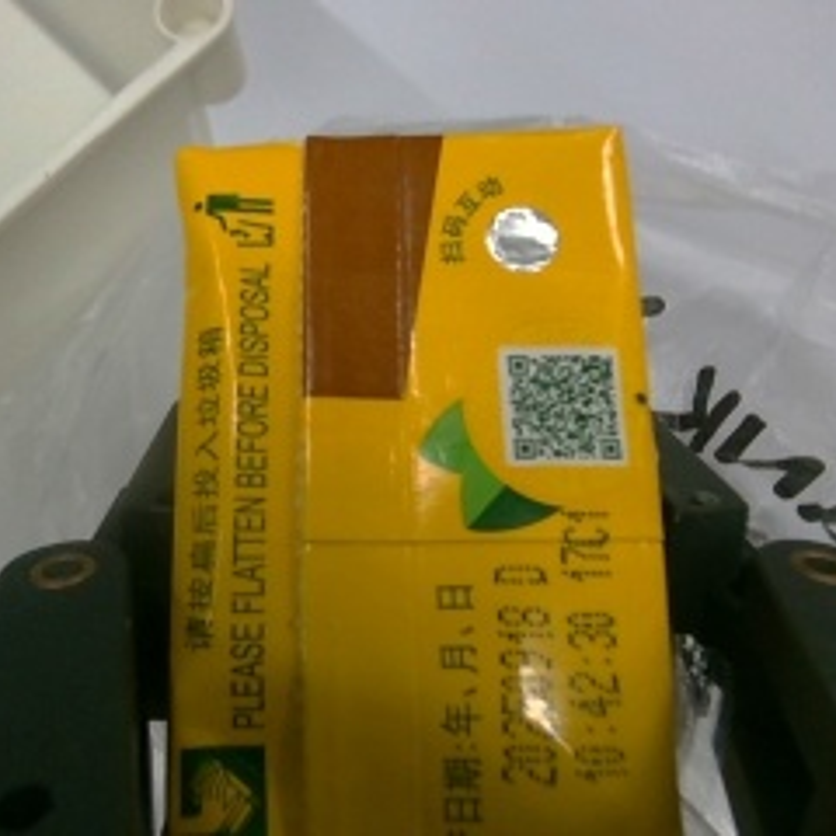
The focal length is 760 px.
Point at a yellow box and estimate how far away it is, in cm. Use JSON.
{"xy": [423, 639], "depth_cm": 7.1}
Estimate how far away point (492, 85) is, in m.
0.258
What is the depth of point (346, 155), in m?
0.078
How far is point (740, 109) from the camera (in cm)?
24.9
